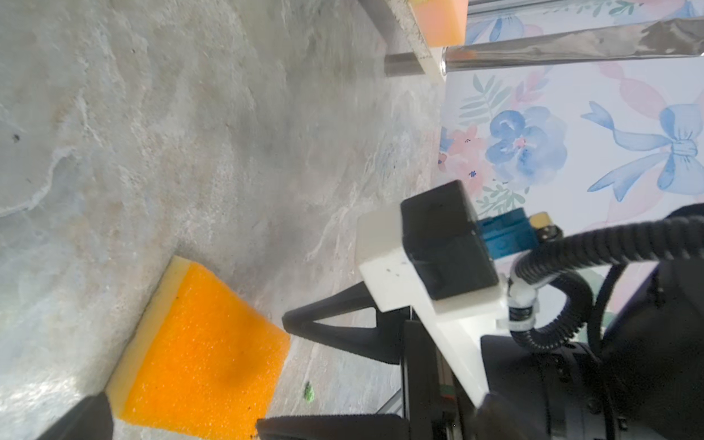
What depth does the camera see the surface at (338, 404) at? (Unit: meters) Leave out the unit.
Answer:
0.417
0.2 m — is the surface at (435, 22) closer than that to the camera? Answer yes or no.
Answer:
No
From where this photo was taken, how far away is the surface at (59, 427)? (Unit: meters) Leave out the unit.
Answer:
0.073
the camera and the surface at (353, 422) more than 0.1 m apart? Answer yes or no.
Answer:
Yes
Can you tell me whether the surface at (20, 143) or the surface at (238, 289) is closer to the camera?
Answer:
surface at (20, 143)
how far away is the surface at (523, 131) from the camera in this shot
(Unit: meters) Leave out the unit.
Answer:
0.802
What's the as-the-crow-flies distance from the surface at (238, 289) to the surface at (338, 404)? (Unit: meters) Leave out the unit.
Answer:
0.231
